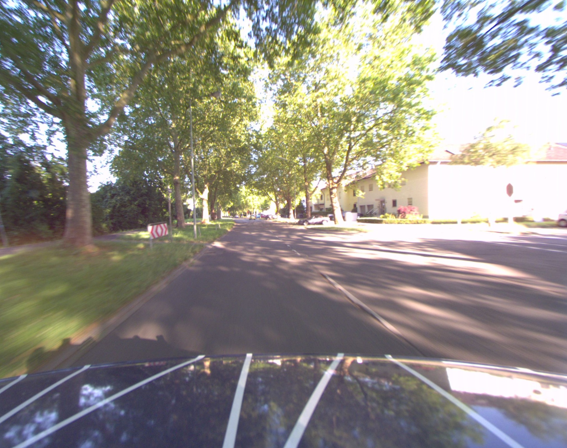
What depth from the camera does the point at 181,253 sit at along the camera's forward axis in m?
9.23

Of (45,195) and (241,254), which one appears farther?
(45,195)

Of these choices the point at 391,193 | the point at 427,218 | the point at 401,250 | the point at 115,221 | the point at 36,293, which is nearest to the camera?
the point at 36,293

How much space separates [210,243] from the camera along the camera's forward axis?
1501 centimetres

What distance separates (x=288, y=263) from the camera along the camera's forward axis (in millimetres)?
9226

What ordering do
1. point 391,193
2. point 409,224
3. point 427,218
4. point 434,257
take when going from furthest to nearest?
point 391,193
point 427,218
point 409,224
point 434,257

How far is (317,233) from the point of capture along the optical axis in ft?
69.8

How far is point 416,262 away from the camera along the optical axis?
9.30m

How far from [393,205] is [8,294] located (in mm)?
39686

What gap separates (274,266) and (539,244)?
13.1 metres

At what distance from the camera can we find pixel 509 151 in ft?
58.6

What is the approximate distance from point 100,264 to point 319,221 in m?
28.4

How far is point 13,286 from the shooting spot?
16.8 ft

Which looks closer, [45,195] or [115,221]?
[45,195]

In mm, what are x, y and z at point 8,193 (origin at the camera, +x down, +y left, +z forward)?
(-1497, 13785, 11827)

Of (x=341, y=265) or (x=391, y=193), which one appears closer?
(x=341, y=265)

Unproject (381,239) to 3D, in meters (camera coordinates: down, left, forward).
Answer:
(0.86, -5.50, 16.42)

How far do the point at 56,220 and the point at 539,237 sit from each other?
92.1 feet

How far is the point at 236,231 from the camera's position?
24.7m

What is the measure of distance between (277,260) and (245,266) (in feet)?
5.22

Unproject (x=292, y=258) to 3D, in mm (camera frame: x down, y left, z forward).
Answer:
(1286, -277, 10383)

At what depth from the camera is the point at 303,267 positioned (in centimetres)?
857

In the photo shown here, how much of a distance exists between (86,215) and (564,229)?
1191 inches
